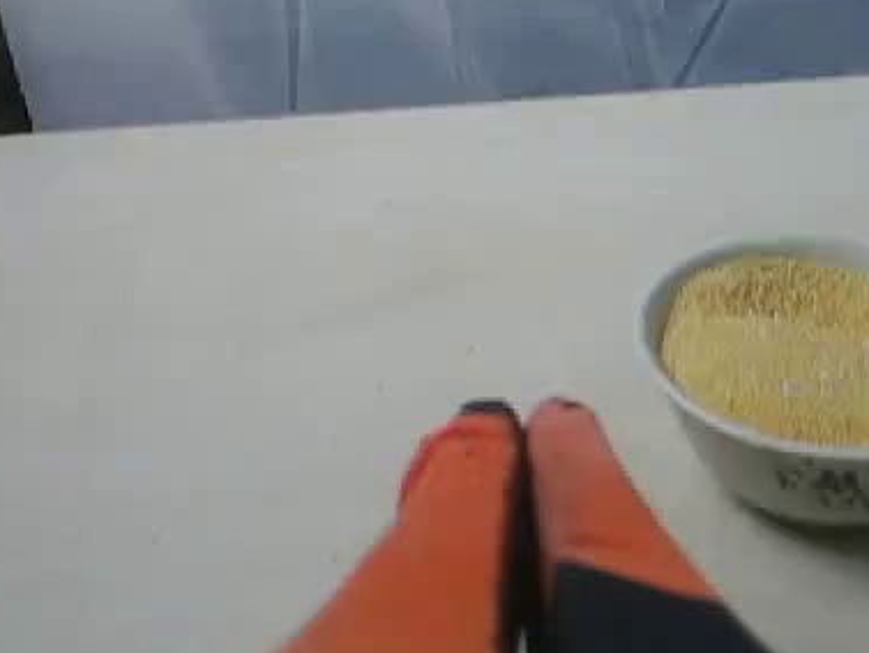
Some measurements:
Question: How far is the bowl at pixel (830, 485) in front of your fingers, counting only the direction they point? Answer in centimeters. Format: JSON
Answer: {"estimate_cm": 18.0}

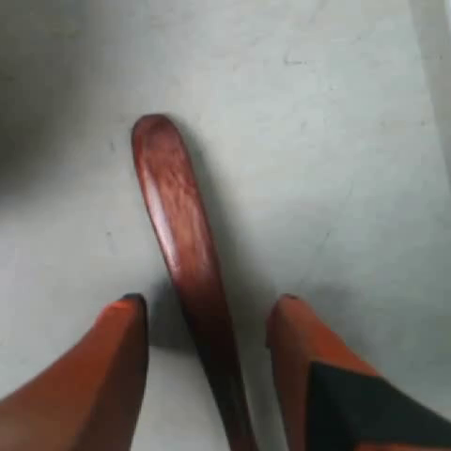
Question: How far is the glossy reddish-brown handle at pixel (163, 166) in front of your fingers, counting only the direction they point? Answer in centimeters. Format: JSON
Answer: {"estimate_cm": 1.0}

